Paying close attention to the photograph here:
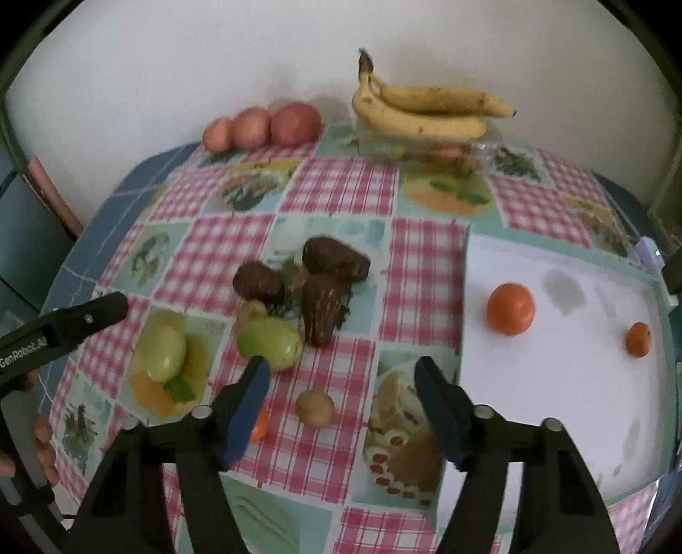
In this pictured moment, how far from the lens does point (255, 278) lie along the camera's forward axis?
0.20 meters

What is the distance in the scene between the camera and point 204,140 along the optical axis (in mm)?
372

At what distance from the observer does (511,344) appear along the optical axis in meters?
0.17

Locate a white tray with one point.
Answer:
(563,375)

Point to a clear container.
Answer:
[426,149]

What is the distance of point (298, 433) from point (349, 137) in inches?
15.59

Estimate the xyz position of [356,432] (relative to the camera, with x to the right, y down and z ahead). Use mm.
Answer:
(11, 94, 159)

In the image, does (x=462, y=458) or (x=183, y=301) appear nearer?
(x=462, y=458)

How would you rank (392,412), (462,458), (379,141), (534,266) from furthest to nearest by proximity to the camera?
(379,141) > (534,266) > (392,412) > (462,458)

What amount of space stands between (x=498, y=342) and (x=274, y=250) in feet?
0.70

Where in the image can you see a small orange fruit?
(258, 424)

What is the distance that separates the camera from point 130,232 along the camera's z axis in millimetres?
323

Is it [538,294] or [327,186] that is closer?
[538,294]

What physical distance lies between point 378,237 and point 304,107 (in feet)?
0.85

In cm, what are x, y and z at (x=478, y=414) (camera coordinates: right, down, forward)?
(4.5, 3.9, 7.0)

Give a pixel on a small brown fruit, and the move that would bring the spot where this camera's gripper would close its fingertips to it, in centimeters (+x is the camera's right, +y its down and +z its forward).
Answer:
(314, 407), offset (-1.7, 3.5, 2.2)

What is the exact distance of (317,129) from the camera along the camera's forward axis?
1.157ft

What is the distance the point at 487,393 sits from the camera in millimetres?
154

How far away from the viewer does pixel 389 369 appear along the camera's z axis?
179 mm

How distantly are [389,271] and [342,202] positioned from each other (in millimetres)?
97

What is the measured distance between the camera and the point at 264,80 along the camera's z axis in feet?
1.12
